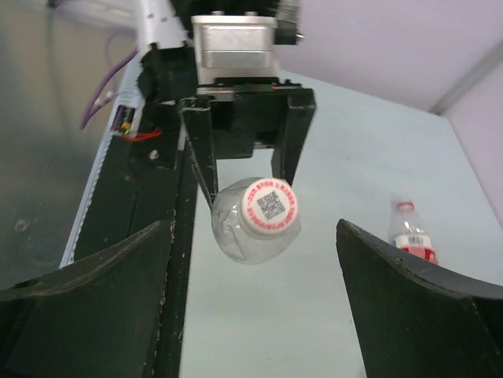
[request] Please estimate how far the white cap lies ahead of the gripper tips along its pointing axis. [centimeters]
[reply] 0.7
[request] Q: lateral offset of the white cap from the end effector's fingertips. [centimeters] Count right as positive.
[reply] +0.9
